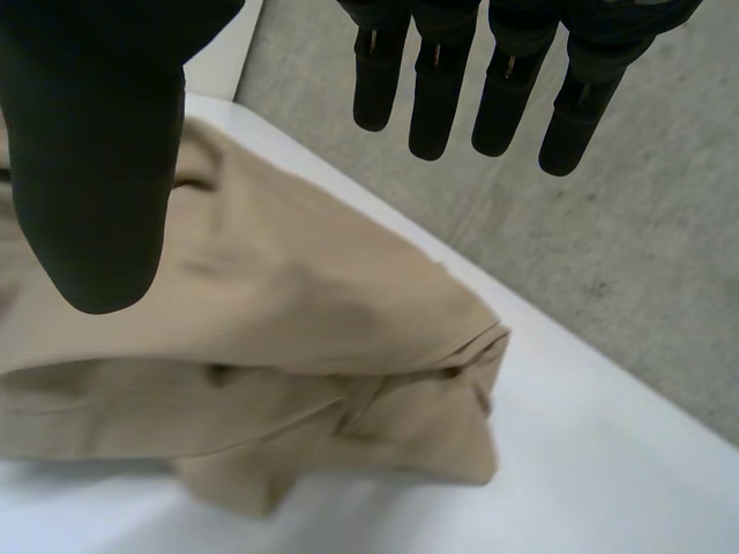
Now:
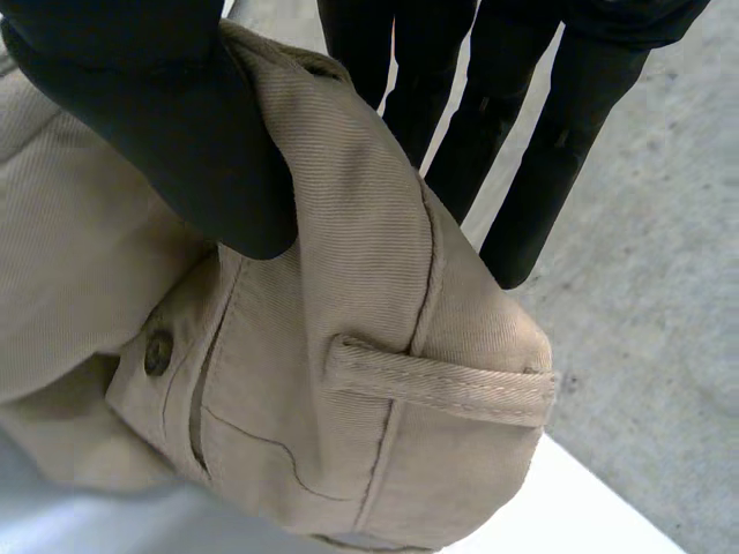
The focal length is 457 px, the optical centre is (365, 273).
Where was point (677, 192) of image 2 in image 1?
[693, 91]
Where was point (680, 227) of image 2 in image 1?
[698, 126]
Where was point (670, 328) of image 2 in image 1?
[692, 226]
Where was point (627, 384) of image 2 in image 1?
[653, 284]
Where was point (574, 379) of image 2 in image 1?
[602, 284]
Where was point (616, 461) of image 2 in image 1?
[646, 357]
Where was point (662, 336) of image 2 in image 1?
[684, 235]
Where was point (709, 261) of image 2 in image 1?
[729, 155]
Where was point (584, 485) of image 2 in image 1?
[612, 376]
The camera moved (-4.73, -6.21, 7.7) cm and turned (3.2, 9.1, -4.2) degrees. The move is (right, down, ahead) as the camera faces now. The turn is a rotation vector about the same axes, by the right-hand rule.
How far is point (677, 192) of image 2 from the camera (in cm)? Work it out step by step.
Match in image 1: (693, 91)
Lens distortion: small
Corrected for the turn = (693, 91) rotated by (-3.2, -9.1, 4.2) degrees = (599, 154)
Disparity in x = 599 - 677 = -78 px
Pixels from centre = 599 - 365 = 234 px
Depth = (focal length · move right - pixels from centre · move ahead) / disparity = (457 · (-4.73) - 234 · 7.7) / (-78) = (-2161.61 - 1801.8) / (-78) = -3963.41 / (-78) = 50.8 cm
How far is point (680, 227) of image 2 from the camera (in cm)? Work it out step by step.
Match in image 1: (698, 126)
Lens distortion: small
Corrected for the turn = (698, 126) rotated by (-3.2, -9.1, 4.2) degrees = (602, 186)
Disparity in x = 602 - 680 = -78 px
Pixels from centre = 602 - 365 = 237 px
Depth = (focal length · move right - pixels from centre · move ahead) / disparity = (457 · (-4.73) - 237 · 7.7) / (-78) = (-2161.61 - 1824.9) / (-78) = -3986.51 / (-78) = 51.1 cm
